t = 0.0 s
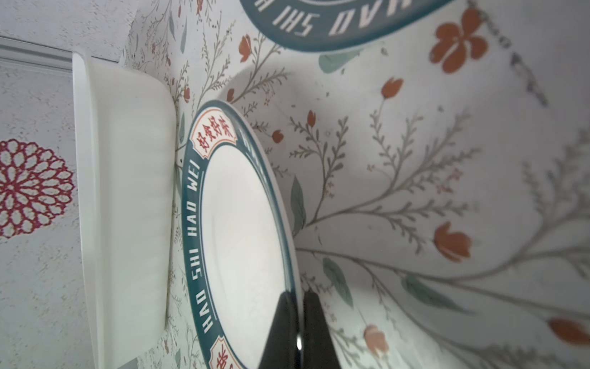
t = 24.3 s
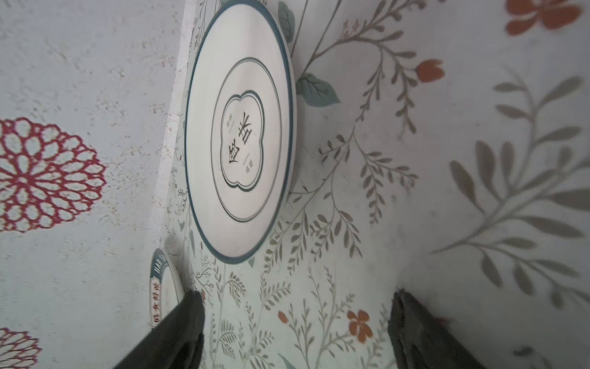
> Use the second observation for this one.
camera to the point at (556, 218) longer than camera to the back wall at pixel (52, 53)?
No
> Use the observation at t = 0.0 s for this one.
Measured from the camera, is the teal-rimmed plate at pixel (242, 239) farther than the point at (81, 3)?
No
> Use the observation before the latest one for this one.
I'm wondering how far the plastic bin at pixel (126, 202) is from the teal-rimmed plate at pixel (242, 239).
0.140 m
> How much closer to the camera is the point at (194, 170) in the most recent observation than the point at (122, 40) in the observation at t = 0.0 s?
0.227 m
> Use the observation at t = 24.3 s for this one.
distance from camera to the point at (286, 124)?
0.132 m
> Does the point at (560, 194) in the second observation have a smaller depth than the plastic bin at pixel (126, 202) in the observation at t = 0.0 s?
Yes
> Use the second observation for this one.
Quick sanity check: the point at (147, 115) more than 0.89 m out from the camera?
No
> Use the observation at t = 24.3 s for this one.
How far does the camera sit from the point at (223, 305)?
0.236 m
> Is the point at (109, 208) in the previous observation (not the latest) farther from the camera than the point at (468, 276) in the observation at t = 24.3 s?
Yes
